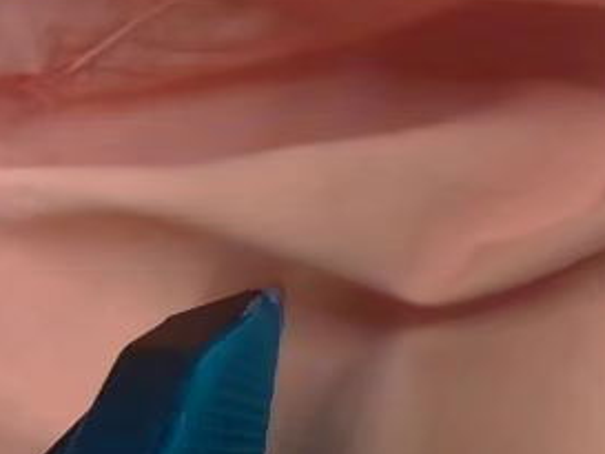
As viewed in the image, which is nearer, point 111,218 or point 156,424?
point 156,424

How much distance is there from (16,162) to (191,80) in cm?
2.3

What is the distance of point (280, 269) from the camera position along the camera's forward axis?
100mm

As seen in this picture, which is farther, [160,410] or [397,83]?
[397,83]

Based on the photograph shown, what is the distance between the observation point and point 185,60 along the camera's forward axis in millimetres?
98

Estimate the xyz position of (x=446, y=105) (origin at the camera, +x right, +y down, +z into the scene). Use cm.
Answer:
(1.7, -1.4, 10.1)

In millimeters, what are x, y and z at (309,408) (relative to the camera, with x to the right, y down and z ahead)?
(1, 20, 96)

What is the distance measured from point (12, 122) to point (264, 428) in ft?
0.149

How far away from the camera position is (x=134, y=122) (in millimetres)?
104

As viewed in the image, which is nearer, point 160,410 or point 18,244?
point 160,410

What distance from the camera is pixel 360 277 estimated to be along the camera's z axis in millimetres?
97

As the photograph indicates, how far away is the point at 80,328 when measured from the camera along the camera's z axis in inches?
4.09

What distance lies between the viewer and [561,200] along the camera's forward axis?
3.80 inches

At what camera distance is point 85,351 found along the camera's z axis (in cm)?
10.3

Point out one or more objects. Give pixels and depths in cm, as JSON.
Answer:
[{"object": "shorts", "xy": [479, 105], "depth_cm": 10.1}]

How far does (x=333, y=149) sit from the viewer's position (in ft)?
0.328

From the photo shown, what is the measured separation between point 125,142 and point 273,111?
1.7 centimetres

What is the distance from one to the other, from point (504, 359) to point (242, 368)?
2.9cm
